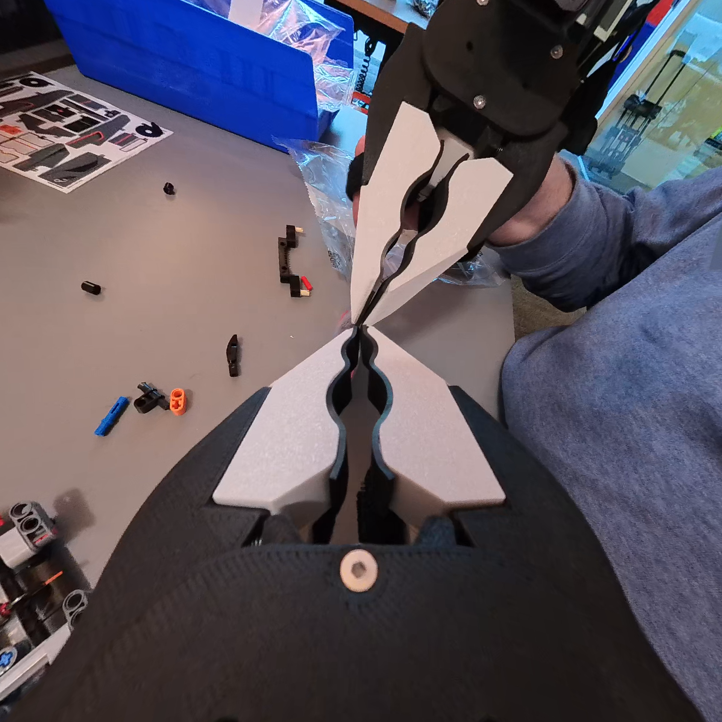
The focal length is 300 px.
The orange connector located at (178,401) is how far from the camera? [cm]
18.9 centimeters
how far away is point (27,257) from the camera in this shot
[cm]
21.9 centimeters
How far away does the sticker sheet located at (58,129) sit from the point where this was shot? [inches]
11.6 inches
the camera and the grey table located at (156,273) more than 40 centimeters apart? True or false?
false
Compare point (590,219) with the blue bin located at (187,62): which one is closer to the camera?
point (590,219)
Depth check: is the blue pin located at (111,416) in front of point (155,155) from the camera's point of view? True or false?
true
